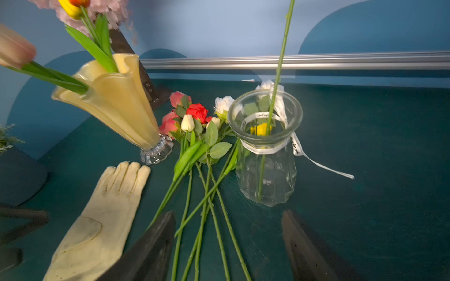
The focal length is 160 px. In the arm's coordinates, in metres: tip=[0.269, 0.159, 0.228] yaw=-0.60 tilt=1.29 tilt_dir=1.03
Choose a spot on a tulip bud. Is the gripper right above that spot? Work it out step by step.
Tulip bud: at (188, 125)
Going straight down, the gripper lands at: (252, 279)
Offset right in the picture ≈ -0.128 m
Offset up in the picture ≈ 0.282 m
Picture right, in the arm's axes = (cos(yaw), sin(yaw)) = (cos(-0.60), sin(-0.60)) = (0.825, -0.565)
Picture up, in the arm's axes = (-sin(yaw), cos(yaw)) = (0.565, 0.825)
Move = offset right × picture right + offset up × picture up = -0.128 × (0.825, -0.565) + 0.282 × (0.565, 0.825) = (0.054, 0.305) m
Goal = tip + move = (0.269, 0.159) + (0.054, 0.305) = (0.323, 0.464) m
Length of the move = √(0.054² + 0.305²) = 0.310 m
Lined up (within 0.02 m)? 0.310 ≥ 0.02, so no
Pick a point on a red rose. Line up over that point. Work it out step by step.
Red rose: at (197, 110)
Going straight down, the gripper lands at: (252, 279)
Offset right in the picture ≈ -0.111 m
Offset up in the picture ≈ 0.343 m
Picture right, in the arm's axes = (cos(yaw), sin(yaw)) = (cos(-0.60), sin(-0.60)) = (0.825, -0.565)
Picture up, in the arm's axes = (-sin(yaw), cos(yaw)) = (0.565, 0.825)
Move = offset right × picture right + offset up × picture up = -0.111 × (0.825, -0.565) + 0.343 × (0.565, 0.825) = (0.102, 0.346) m
Goal = tip + move = (0.269, 0.159) + (0.102, 0.346) = (0.371, 0.505) m
Length of the move = √(0.102² + 0.346²) = 0.361 m
Lined up already (within 0.02 m)? 0.361 ≥ 0.02, so no
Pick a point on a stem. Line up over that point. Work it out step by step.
Stem: at (189, 186)
Going straight down, the gripper lands at: (252, 279)
Offset right in the picture ≈ -0.123 m
Offset up in the picture ≈ 0.151 m
Picture right, in the arm's axes = (cos(yaw), sin(yaw)) = (cos(-0.60), sin(-0.60)) = (0.825, -0.565)
Picture up, in the arm's axes = (-sin(yaw), cos(yaw)) = (0.565, 0.825)
Move = offset right × picture right + offset up × picture up = -0.123 × (0.825, -0.565) + 0.151 × (0.565, 0.825) = (-0.016, 0.194) m
Goal = tip + move = (0.269, 0.159) + (-0.016, 0.194) = (0.253, 0.353) m
Length of the move = √((-0.016)² + 0.194²) = 0.195 m
Lined up already (within 0.02 m)? 0.195 ≥ 0.02, so no
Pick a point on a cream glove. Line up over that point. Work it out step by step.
Cream glove: at (89, 250)
Going straight down, the gripper lands at: (252, 279)
Offset right in the picture ≈ -0.305 m
Offset up in the picture ≈ 0.042 m
Picture right, in the arm's axes = (cos(yaw), sin(yaw)) = (cos(-0.60), sin(-0.60)) = (0.825, -0.565)
Picture up, in the arm's axes = (-sin(yaw), cos(yaw)) = (0.565, 0.825)
Move = offset right × picture right + offset up × picture up = -0.305 × (0.825, -0.565) + 0.042 × (0.565, 0.825) = (-0.228, 0.207) m
Goal = tip + move = (0.269, 0.159) + (-0.228, 0.207) = (0.041, 0.366) m
Length of the move = √((-0.228)² + 0.207²) = 0.308 m
Lined up already (within 0.02 m)? 0.308 ≥ 0.02, so no
